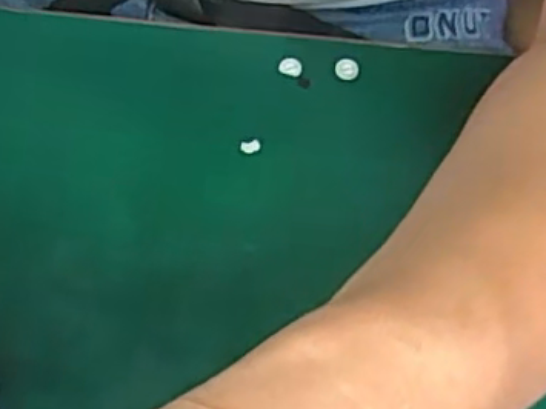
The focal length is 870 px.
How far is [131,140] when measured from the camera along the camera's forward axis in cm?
38.9

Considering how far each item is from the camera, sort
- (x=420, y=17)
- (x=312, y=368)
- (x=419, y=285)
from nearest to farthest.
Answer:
(x=312, y=368) < (x=419, y=285) < (x=420, y=17)

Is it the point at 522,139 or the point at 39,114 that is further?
the point at 39,114

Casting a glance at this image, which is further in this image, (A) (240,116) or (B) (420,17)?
(B) (420,17)

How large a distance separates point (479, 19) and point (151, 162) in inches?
10.31

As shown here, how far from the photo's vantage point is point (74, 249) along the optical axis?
36.9 centimetres

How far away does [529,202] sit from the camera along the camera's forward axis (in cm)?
24.8

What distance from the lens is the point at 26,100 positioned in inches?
15.42

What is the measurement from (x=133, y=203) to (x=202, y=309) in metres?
0.057

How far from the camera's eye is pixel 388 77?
0.403 m

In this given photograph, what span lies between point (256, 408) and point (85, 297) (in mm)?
201

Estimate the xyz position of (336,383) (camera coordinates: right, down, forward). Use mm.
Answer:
(13, 37, 186)

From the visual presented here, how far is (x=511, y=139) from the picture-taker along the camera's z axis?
0.911 ft

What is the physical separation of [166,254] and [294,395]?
0.197m

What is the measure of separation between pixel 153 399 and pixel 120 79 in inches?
5.74

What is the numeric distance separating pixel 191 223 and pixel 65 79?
0.305 ft

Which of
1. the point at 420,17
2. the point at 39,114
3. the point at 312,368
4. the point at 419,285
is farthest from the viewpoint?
the point at 420,17

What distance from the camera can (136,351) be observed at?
1.163ft

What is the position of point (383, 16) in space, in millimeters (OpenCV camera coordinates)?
(66, -112, 514)

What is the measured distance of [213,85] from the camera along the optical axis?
1.312 ft

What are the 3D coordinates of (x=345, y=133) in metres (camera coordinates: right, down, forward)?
(0.033, -0.033, 0.397)

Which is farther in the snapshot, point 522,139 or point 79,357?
point 79,357

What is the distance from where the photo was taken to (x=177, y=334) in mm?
358
